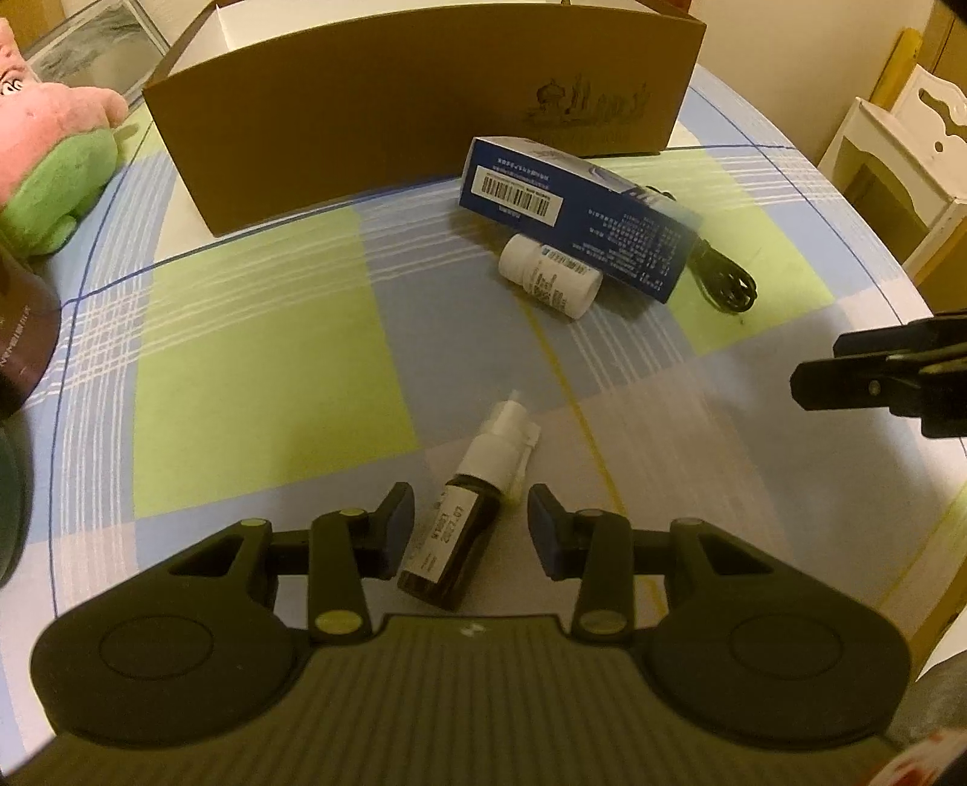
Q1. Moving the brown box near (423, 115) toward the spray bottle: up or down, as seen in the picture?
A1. down

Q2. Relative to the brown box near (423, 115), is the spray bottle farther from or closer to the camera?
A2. closer

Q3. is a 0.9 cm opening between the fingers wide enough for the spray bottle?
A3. No

